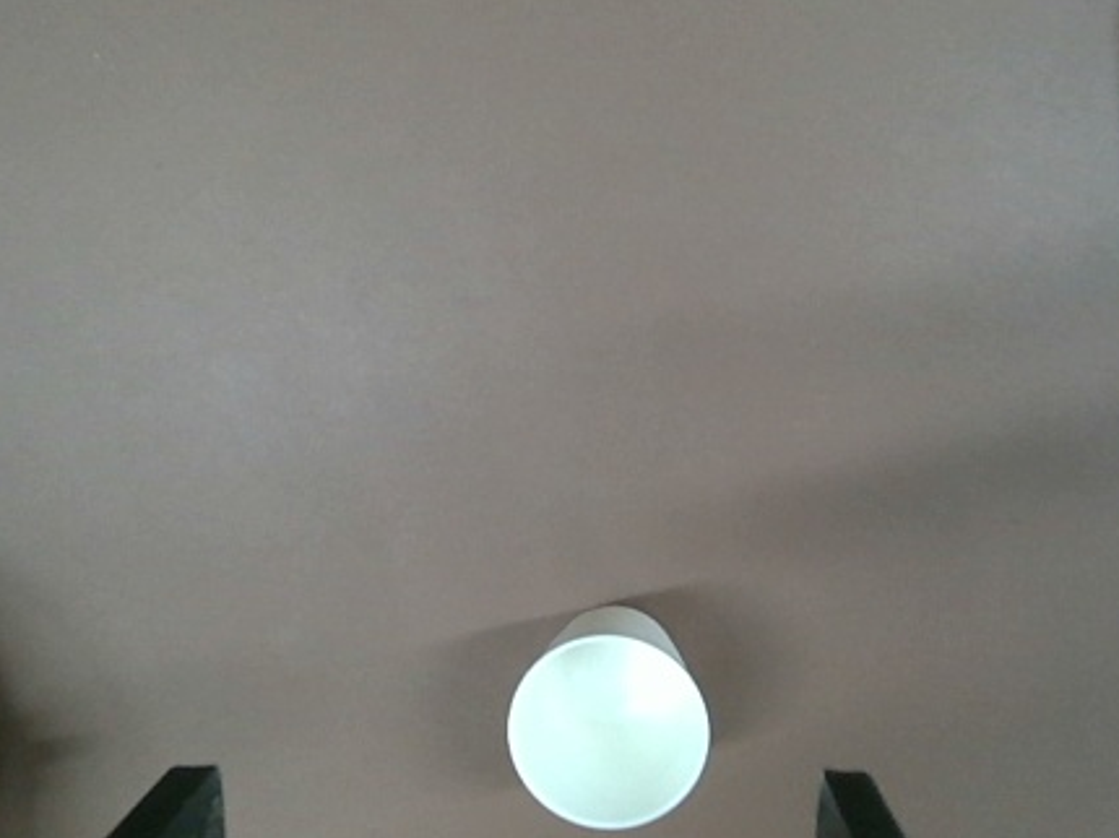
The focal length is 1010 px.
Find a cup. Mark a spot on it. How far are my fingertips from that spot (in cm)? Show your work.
Where the fingertips would meet: pixel (520, 824), depth ≈ 16.4 cm
Cup: pixel (612, 776), depth ≈ 38.5 cm
Forward = object depth − fingertip depth = 38.5 − 16.4 = 22.1 cm
Right of the fingertips ≈ 2.2 cm
Down from the fingertips ≈ 6.5 cm
Distance = √(forward² + right² + down²) = √(22.1² + 2.2² + 6.5²) = 23.1 cm
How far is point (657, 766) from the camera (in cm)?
38.4
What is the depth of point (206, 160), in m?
0.447
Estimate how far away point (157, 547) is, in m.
0.466
